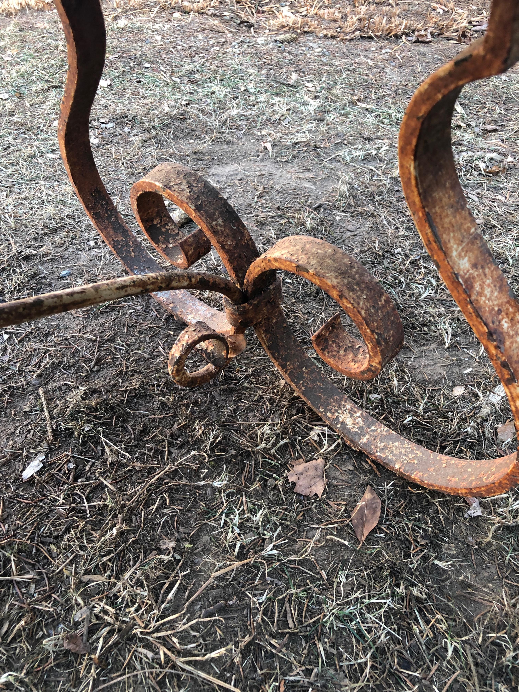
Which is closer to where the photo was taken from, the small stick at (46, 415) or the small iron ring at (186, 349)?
The small iron ring.
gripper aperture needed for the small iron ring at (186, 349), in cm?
5.7 cm.
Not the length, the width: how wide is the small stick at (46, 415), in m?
0.005 m.
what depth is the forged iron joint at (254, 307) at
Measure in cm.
55.9 cm.
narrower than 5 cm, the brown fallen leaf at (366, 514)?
Yes.
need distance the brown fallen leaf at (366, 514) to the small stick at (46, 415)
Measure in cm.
33.5 cm.
